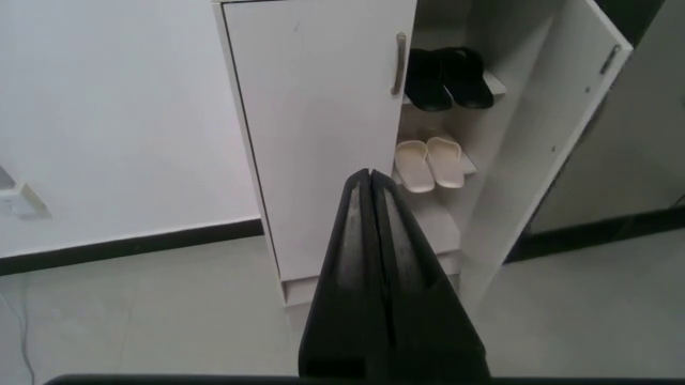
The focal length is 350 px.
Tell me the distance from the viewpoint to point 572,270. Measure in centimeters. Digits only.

94.4

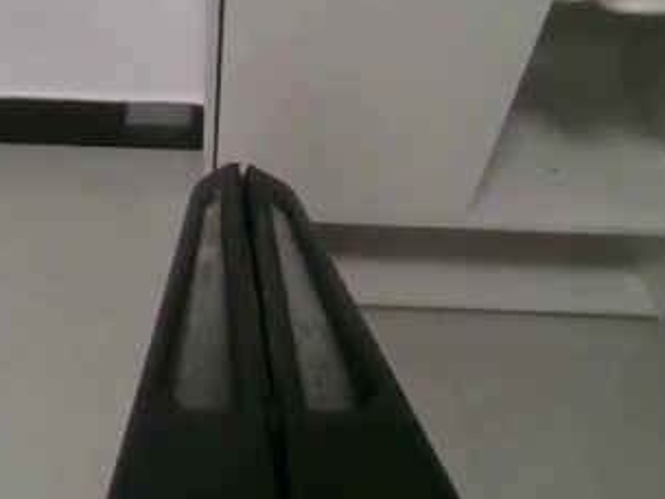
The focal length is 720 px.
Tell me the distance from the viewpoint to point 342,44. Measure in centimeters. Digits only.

50.1

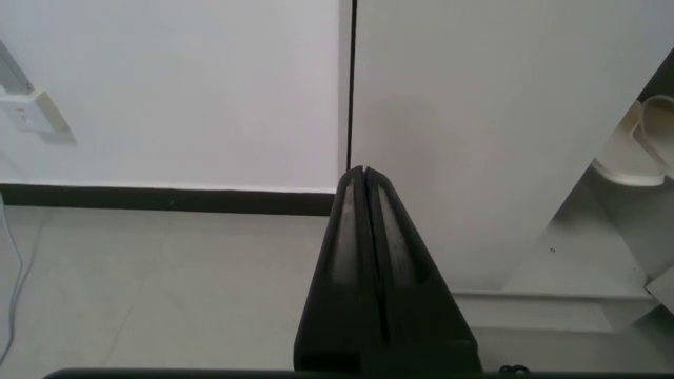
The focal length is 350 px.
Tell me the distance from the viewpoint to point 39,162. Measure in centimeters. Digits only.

66.1

